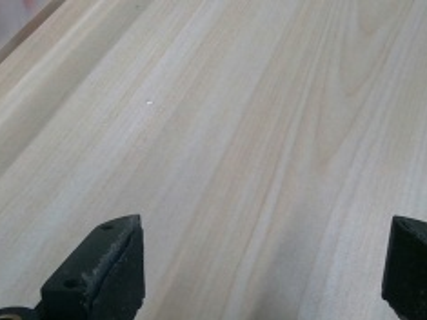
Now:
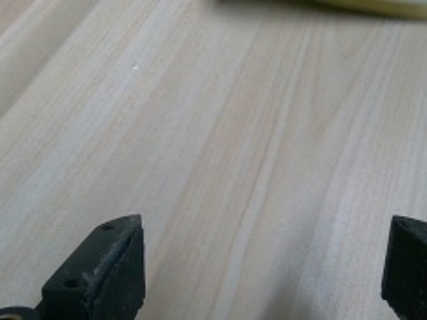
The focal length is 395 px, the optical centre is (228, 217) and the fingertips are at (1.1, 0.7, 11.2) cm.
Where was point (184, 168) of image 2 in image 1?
[192, 199]
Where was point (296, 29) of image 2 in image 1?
[301, 69]
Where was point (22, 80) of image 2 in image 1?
[45, 115]
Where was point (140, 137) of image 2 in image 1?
[152, 169]
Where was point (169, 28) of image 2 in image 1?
[182, 66]
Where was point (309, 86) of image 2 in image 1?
[313, 122]
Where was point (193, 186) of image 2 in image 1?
[201, 216]
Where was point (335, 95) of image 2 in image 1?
[338, 130]
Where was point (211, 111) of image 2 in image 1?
[219, 145]
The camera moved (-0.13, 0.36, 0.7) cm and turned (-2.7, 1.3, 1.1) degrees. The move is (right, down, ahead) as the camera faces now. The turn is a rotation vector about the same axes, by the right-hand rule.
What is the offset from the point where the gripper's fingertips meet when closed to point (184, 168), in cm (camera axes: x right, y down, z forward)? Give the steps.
In image 1: (192, 199)
Lens distortion: small
Corrected for the turn = (192, 199) rotated by (2.7, -1.3, -1.1) degrees = (182, 181)
Disparity in y = 181 − 168 = 13 px
Pixels from centre = 181 − 217 = -36 px
Depth = (focal length × move down − pixels from centre × move ahead) / disparity = (395 × 0.36 − (-36) × 0.7) / 13 = (142.2 − (-25.2)) / 13 = 167.4 / 13 = 12.9 cm
Right of the camera = (x − centre x) × depth / focal length = (184 − 228) × 12.9 / 395 = -1.4 cm
Down from the camera = (y − centre y) × depth / focal length = (168 − 217) × 12.9 / 395 = -1.6 cm
From the fingertips = (right, down, depth) − fingertips = (-1.4, -1.6, 12.9) − (1.1, 0.7, 11.2) = (-2.5, -2.3, 1.7) cm
Between the fingers? no
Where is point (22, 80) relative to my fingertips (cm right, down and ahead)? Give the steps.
In image 1: (45, 115)
Lens distortion: small
Corrected for the turn = (45, 115) rotated by (2.7, -1.3, -1.1) degrees = (29, 97)
Disparity in y = 97 − 80 = 17 px
Pixels from centre = 97 − 217 = -120 px
Depth = (focal length × move down − pixels from centre × move ahead) / disparity = (395 × 0.36 − (-120) × 0.7) / 17 = (142.2 − (-84)) / 17 = 226.2 / 17 = 13.3 cm
Right of the camera = (x − centre x) × depth / focal length = (22 − 228) × 13.3 / 395 = -6.9 cm
Down from the camera = (y − centre y) × depth / focal length = (80 − 217) × 13.3 / 395 = -4.6 cm
From the fingertips = (right, down, depth) − fingertips = (-6.9, -4.6, 13.3) − (1.1, 0.7, 11.2) = (-8.0, -5.3, 2.1) cm
Between the fingers? no
